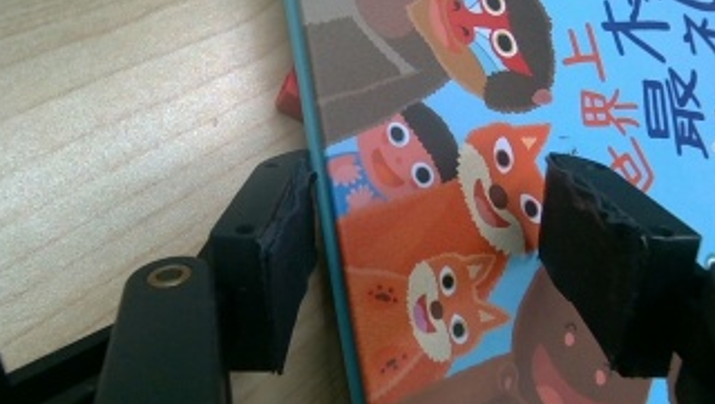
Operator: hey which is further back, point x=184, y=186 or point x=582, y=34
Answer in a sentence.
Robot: It would be point x=582, y=34.
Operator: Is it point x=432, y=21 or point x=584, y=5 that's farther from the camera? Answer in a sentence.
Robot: The farther one is point x=584, y=5.
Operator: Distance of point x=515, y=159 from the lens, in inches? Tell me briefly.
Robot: Depth: 4.3 inches.
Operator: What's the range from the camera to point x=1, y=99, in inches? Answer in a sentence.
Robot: It's roughly 3.6 inches from the lens.
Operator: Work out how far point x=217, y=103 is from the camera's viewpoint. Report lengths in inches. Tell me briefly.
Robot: Depth: 4.2 inches.
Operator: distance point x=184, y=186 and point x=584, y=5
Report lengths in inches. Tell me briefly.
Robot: Straight line: 4.7 inches.
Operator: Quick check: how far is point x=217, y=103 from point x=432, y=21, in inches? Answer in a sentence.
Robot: It comes to 2.0 inches.
